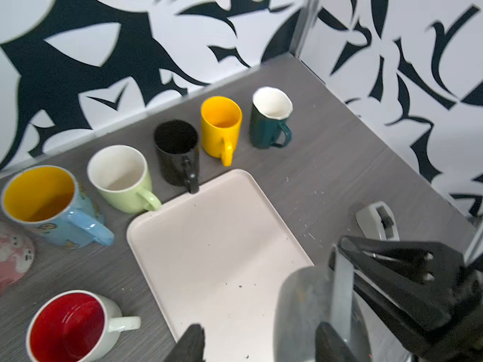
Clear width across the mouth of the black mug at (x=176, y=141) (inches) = 3
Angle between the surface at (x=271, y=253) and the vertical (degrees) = 88
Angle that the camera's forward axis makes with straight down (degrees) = 33
